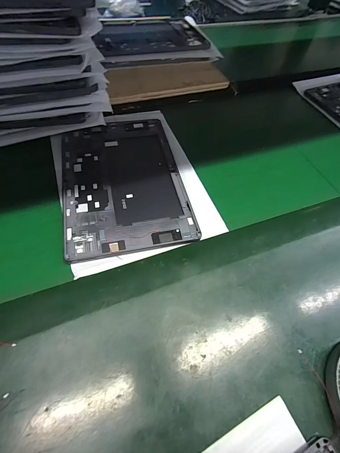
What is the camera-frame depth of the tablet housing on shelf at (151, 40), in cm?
56.1
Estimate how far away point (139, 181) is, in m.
0.371
